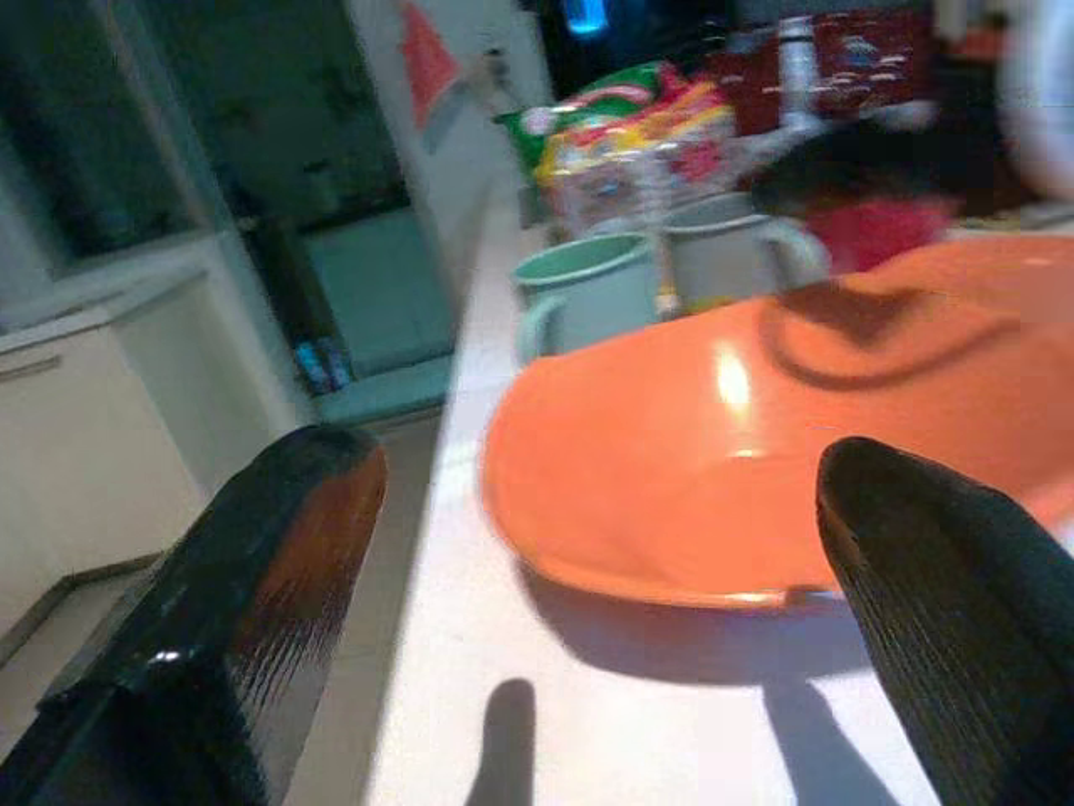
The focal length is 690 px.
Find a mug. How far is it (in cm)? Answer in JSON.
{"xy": [588, 289], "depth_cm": 35.8}
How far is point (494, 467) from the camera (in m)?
0.25
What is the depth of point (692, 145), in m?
0.50
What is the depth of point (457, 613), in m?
0.25
